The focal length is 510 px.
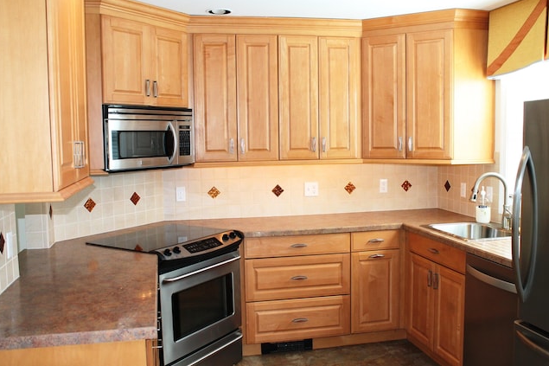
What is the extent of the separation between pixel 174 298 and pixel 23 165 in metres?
1.36

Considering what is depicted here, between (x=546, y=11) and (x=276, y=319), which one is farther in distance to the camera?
(x=276, y=319)

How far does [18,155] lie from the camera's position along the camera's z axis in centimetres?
172

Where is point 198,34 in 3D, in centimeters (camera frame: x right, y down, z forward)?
(-52, -102, 352)

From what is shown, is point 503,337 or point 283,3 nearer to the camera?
point 503,337

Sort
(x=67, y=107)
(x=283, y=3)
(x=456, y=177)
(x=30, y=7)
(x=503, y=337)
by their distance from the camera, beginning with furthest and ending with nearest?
(x=456, y=177)
(x=283, y=3)
(x=503, y=337)
(x=67, y=107)
(x=30, y=7)

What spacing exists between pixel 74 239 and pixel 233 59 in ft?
5.27

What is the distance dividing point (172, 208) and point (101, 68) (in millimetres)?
1258

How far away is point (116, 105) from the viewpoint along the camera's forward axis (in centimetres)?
307

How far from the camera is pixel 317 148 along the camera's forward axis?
370 cm

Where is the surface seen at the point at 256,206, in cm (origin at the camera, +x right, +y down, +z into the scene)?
(-14, 18, 401)

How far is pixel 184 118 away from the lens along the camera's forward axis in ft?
11.3

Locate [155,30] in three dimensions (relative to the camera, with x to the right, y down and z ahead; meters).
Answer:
(-0.77, -0.98, 3.29)

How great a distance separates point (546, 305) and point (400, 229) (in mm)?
1570

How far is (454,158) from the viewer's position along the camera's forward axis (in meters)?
3.48

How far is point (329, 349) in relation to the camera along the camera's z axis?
3.68 meters

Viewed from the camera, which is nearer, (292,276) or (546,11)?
(546,11)

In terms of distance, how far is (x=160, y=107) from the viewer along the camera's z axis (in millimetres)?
3288

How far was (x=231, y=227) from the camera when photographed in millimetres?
3637

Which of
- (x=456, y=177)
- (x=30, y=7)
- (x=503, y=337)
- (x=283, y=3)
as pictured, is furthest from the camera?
(x=456, y=177)

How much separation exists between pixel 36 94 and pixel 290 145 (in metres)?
2.14

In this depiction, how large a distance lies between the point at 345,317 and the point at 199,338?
3.66 feet

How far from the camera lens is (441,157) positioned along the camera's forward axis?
3507mm
